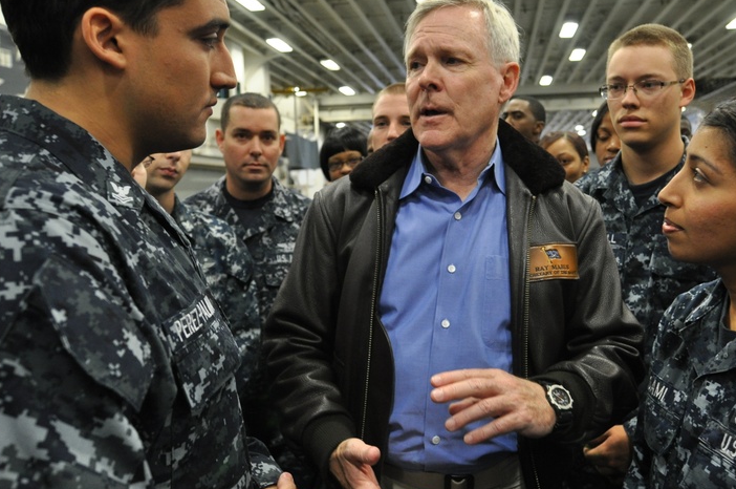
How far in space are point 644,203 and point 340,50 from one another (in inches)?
481

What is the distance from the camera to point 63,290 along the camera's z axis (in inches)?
29.0

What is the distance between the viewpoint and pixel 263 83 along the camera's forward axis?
44.3 feet

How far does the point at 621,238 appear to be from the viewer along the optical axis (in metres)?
2.44

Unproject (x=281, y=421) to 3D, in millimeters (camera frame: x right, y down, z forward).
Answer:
(-230, 477, 1680)

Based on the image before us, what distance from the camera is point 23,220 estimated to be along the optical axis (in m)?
0.76

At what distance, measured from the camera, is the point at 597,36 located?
41.4ft

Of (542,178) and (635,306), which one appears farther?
(635,306)

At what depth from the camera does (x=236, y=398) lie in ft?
3.61

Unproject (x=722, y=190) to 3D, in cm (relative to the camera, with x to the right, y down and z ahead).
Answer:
(86, -13, 138)

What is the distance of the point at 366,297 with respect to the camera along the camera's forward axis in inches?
65.9

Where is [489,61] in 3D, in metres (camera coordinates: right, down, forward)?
(0.37, -0.56, 1.82)

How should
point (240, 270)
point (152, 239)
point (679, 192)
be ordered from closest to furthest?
point (152, 239), point (679, 192), point (240, 270)

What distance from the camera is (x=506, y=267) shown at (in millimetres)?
1645

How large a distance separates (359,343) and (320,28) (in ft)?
36.8

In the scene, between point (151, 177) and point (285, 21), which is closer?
point (151, 177)

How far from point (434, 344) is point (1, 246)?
1089 millimetres

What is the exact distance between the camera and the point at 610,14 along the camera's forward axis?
1101cm

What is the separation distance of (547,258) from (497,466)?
569 mm

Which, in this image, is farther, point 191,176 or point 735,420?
point 191,176

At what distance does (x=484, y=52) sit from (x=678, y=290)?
3.86 feet

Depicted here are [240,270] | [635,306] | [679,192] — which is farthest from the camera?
[240,270]

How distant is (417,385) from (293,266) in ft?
1.65
